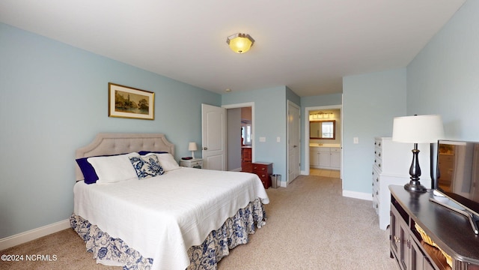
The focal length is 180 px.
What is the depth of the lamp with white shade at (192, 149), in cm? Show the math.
Edge pixels: (193, 141), (193, 158)
True size: about 36.2 cm
Apparent size = 158 - 141 = 17 px
Distance = focal length * true size / apparent size = 180 * 36.2 / 17 = 383.3 cm
